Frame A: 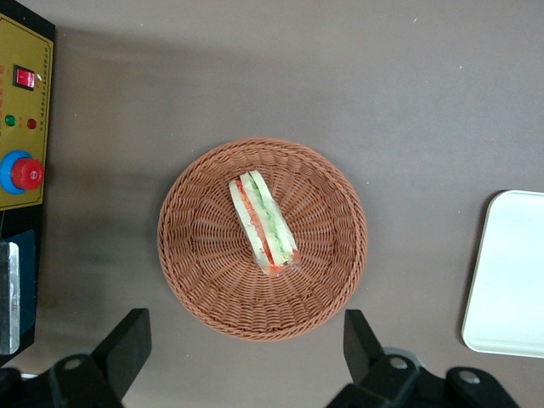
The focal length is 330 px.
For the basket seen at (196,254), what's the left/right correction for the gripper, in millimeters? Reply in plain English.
Roughly 106mm left.
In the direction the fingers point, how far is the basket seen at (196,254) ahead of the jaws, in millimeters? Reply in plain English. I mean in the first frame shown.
Around 338mm forward.
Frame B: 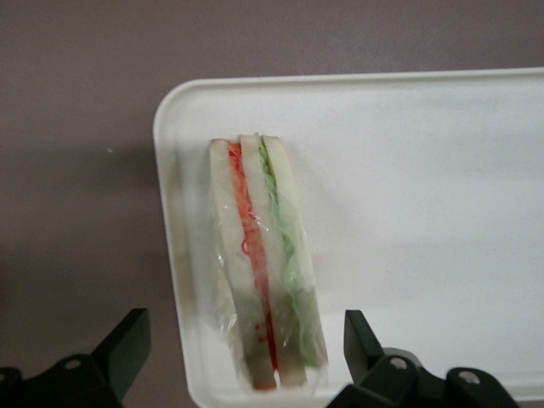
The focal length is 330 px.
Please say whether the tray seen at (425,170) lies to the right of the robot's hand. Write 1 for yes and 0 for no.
1
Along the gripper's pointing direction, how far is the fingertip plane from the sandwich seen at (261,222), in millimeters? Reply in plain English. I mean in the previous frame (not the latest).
The sandwich seen at (261,222) is 265mm ahead.
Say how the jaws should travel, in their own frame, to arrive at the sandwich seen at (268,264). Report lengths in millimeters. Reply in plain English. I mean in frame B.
9mm right, 23mm up and 8mm forward, gripper frame.
